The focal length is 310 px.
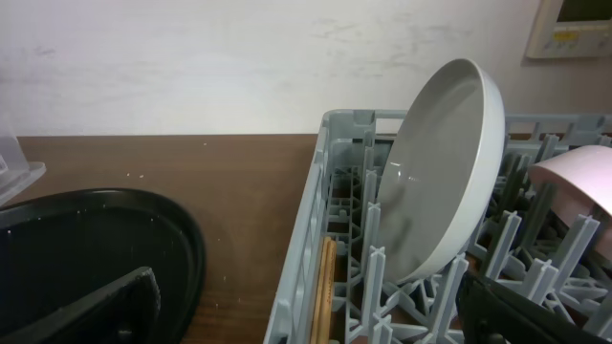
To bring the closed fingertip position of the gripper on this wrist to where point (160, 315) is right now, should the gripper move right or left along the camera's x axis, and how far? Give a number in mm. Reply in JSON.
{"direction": "left", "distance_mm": 128}

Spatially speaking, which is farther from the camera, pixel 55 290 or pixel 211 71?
pixel 211 71

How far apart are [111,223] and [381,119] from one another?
0.393 meters

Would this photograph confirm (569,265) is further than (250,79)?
No

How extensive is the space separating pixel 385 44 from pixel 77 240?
544 mm

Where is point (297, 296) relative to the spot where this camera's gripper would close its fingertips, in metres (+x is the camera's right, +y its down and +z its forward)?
(-0.003, 0.044, 0.099)

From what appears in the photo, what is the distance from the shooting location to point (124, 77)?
59.5cm

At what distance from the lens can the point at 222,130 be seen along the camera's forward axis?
63.7cm

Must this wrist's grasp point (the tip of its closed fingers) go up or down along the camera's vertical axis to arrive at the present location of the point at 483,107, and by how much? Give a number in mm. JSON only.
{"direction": "up", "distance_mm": 73}

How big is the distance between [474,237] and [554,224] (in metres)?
0.098

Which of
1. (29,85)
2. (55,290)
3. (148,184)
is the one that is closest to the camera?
(55,290)

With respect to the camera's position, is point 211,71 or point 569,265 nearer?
point 569,265

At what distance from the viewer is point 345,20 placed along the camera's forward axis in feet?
1.731

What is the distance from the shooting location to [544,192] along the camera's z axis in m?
0.298

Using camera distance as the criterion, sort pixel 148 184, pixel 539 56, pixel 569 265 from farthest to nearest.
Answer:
pixel 539 56, pixel 148 184, pixel 569 265

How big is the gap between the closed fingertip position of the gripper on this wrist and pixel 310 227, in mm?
151

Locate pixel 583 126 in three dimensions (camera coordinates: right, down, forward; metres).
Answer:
(0.361, -0.057, 0.395)

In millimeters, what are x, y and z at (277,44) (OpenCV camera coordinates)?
(-45, -226, 552)

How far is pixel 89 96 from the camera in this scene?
617mm

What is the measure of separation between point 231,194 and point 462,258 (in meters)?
0.326

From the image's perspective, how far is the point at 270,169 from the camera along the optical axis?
509mm

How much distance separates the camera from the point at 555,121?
398mm

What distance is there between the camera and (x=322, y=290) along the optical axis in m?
0.264

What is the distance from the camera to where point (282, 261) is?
333 mm

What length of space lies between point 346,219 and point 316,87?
0.306 metres

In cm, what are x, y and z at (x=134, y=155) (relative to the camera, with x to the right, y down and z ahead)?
(-31.4, -3.0, 57.5)

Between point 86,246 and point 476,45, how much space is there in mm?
655
